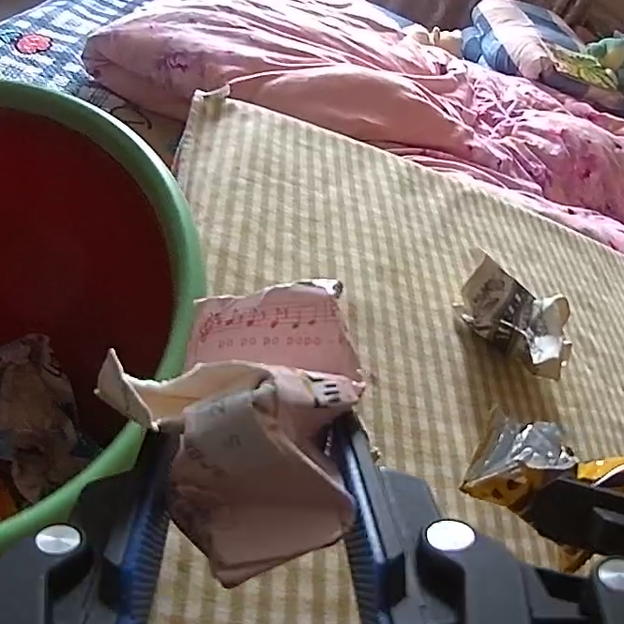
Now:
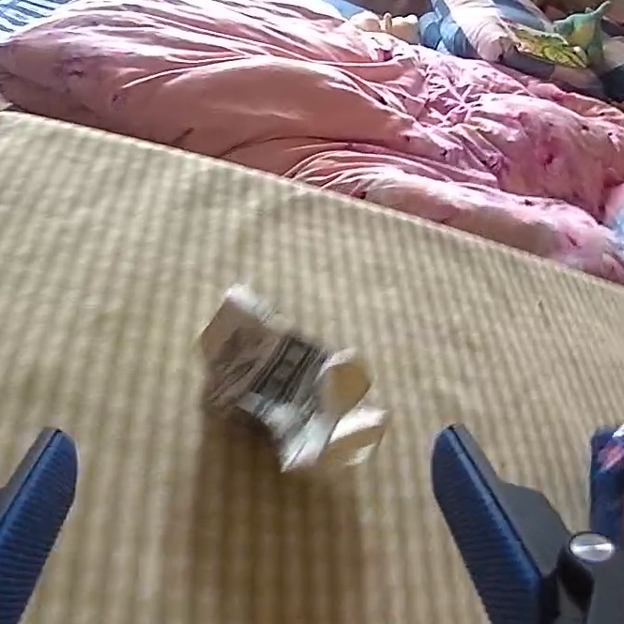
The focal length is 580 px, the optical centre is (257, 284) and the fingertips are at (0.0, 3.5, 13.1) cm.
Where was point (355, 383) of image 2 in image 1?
[564, 315]
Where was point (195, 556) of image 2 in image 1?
[479, 431]
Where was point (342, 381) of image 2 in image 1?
[562, 311]
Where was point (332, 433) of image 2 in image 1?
[558, 346]
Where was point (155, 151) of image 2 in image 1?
[361, 146]
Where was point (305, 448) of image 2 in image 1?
[544, 353]
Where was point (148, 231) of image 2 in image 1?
[384, 208]
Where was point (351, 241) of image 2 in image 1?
[506, 228]
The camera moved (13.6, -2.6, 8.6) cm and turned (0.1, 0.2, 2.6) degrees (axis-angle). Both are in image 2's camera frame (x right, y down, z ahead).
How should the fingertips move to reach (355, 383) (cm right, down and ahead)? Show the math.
Match in image 1: (564, 315)
Lens distortion: too large to triangulate
Depth by eye ≈ 20.7 cm
Right of the camera = (x - centre x) × depth / focal length = (355 - 257) × 20.7 / 580 = 3.5 cm
Down from the camera = (y - centre y) × depth / focal length = (383 - 284) × 20.7 / 580 = 3.5 cm
Offset = (right, down, depth) - fingertips = (3.5, 3.5, 20.7) - (0.0, 3.5, 13.1) = (3.5, 0.0, 7.6) cm
Is that point where the fingertips would close? no
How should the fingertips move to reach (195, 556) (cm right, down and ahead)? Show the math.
Match in image 1: (479, 431)
Lens distortion: too large to triangulate
Depth by eye ≈ 18.3 cm
Right of the camera ≈ -2.1 cm
Down from the camera ≈ 9.4 cm
Offset = (right, down, depth) - fingertips = (-2.1, 9.4, 18.3) - (0.0, 3.5, 13.1) = (-2.1, 5.9, 5.2) cm
Is that point where the fingertips would close? no
